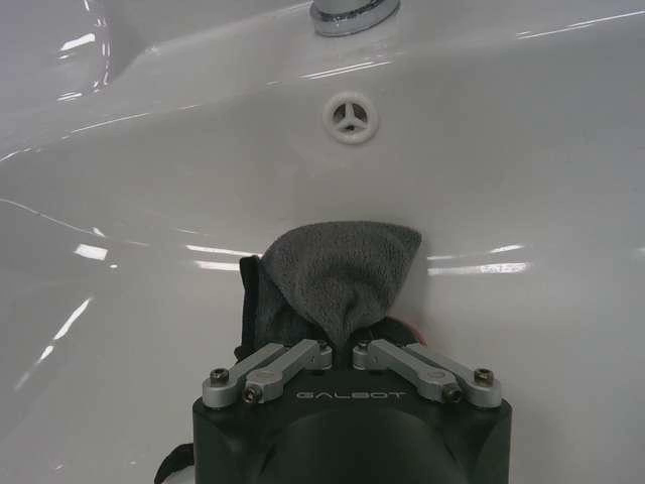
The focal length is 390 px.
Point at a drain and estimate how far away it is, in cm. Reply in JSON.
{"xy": [350, 118], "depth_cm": 19.9}
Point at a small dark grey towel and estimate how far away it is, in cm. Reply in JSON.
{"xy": [328, 279], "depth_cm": 17.5}
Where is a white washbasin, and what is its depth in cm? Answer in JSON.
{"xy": [142, 182], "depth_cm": 25.4}
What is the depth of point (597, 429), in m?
0.17
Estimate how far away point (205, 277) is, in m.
0.26
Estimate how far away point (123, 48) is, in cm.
28.0
